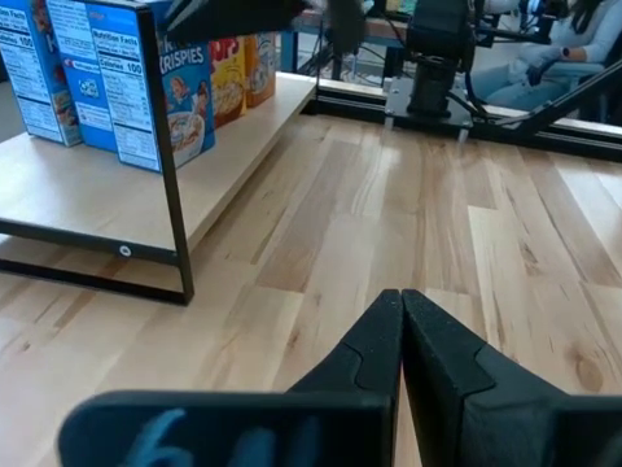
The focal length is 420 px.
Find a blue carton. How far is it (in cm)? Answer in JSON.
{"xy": [100, 39], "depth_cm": 28.3}
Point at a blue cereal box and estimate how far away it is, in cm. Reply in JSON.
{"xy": [43, 92], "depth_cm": 32.0}
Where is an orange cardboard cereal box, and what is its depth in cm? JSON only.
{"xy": [227, 51], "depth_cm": 39.4}
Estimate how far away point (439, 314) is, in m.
0.089
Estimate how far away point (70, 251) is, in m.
0.306
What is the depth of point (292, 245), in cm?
34.7
